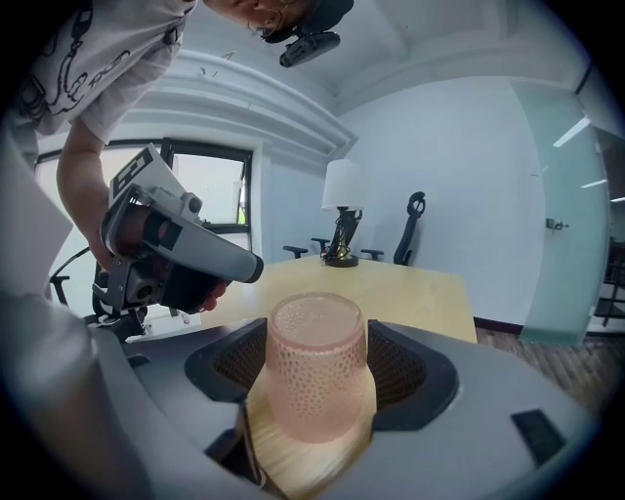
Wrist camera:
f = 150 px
Question: Please compute the straight-line distance between pixel (273, 254) and pixel (392, 218). [m]
Answer: roughly 1.31 m

Question: Need depth of pixel (392, 218) from the camera. [m]
Answer: roughly 1.42 m

Question: Please determine how far apart pixel (426, 173) and pixel (250, 246) are. [m]
Answer: roughly 1.96 m

Question: I wonder if pixel (439, 291) is further away from the camera than pixel (273, 254).
Answer: nope

Question: Using depth, how far is pixel (245, 207) from pixel (439, 291) in m?
Answer: roughly 1.77 m

Question: Relative to the camera, is pixel (245, 207) nearer than pixel (400, 206)?
Answer: nope

Question: If I'm looking through this camera, how far away is pixel (250, 246) in m?
Answer: roughly 1.57 m

Question: Pixel (426, 173) is how far from the camera in m?
Answer: roughly 1.12 m

